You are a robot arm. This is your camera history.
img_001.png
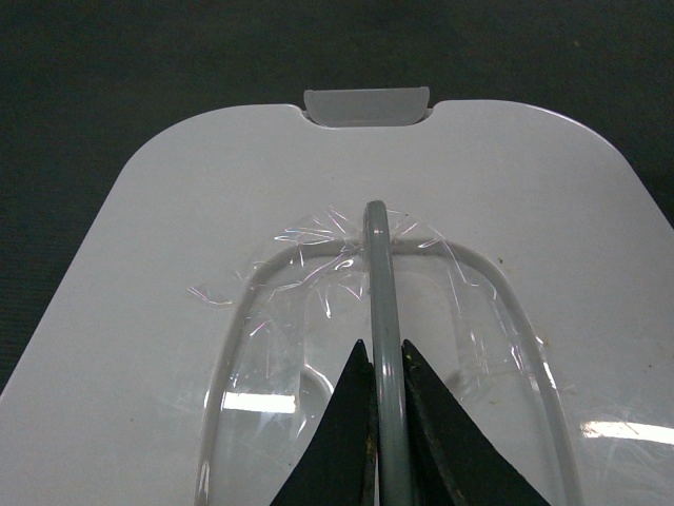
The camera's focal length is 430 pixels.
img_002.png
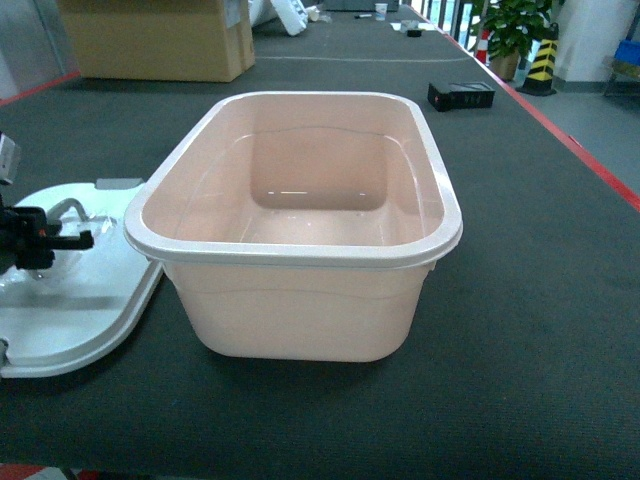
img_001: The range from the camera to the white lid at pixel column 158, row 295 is 14.5 cm.
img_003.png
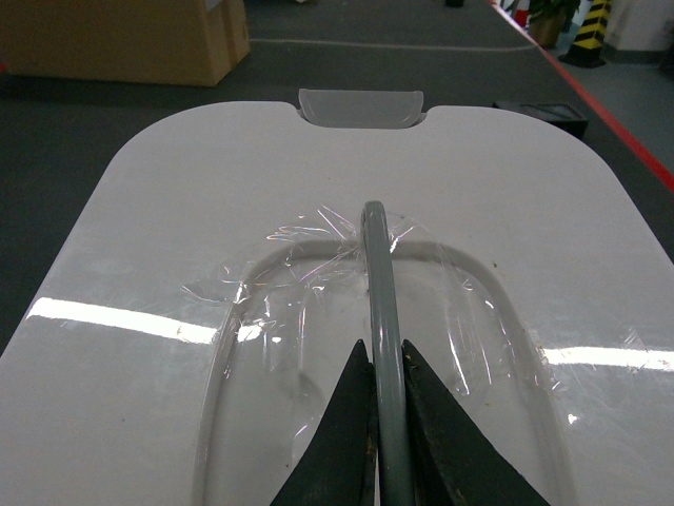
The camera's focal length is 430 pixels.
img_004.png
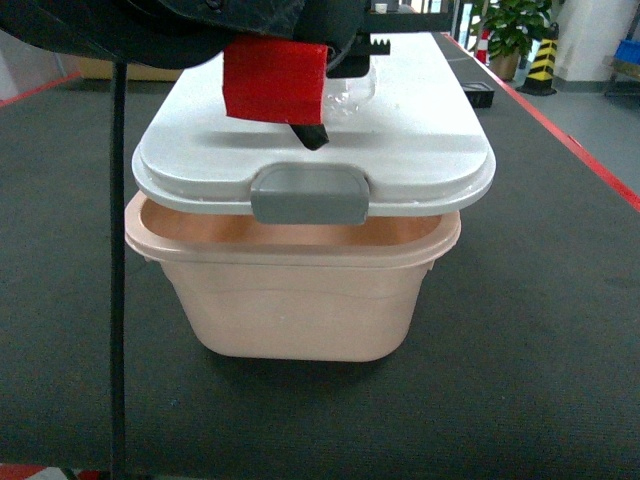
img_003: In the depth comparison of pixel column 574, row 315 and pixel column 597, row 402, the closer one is pixel column 597, row 402.
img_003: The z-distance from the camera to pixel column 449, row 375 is 12.9 cm.
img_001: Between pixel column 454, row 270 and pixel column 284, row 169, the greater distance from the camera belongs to pixel column 284, row 169.
